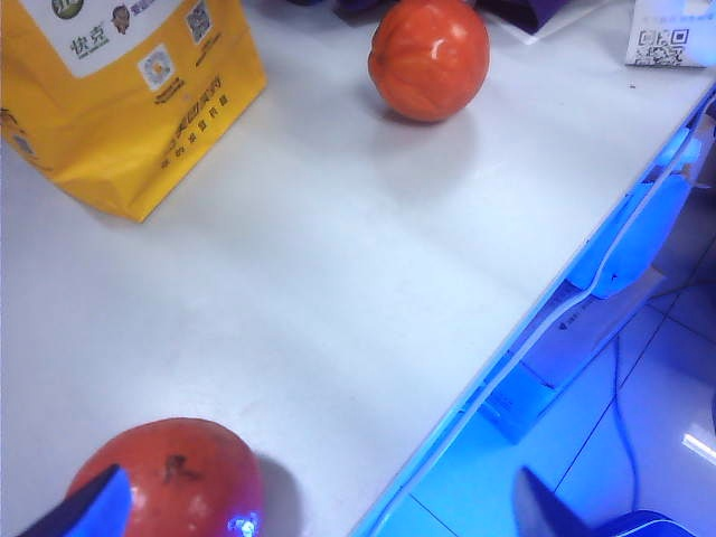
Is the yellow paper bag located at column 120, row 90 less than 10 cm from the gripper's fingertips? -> No
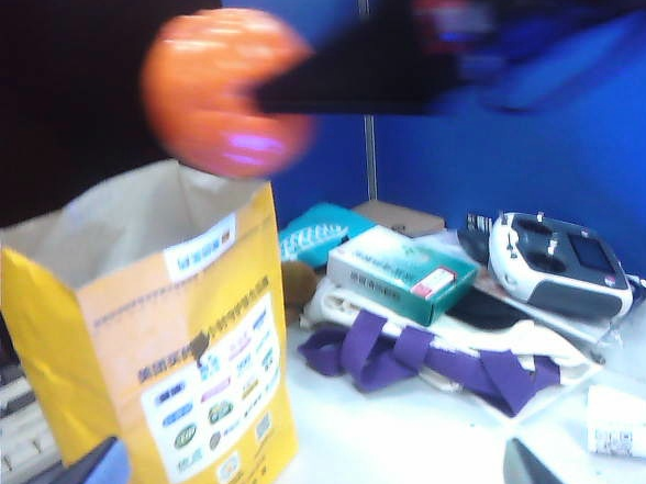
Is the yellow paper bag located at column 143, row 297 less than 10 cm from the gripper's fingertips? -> No
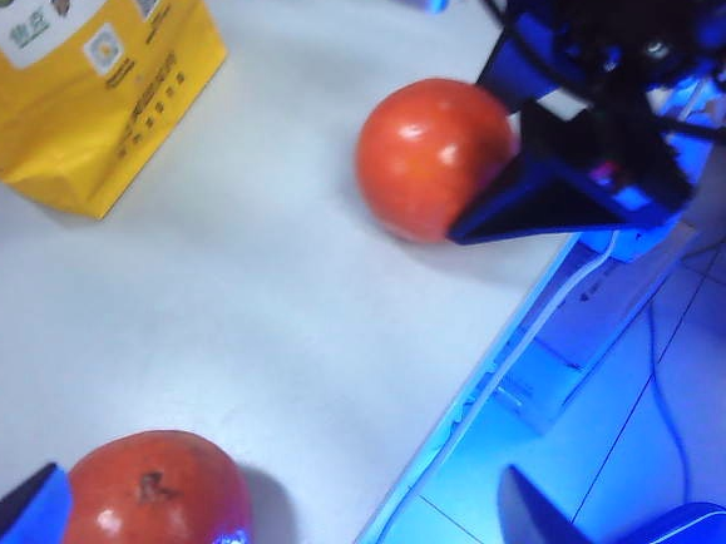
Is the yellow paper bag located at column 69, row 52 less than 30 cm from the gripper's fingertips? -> Yes
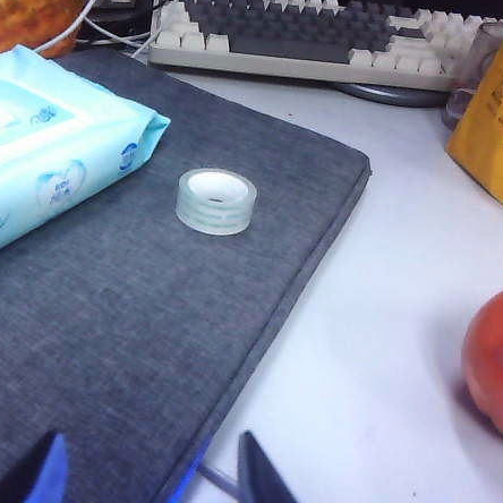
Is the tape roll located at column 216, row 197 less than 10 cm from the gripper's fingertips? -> No
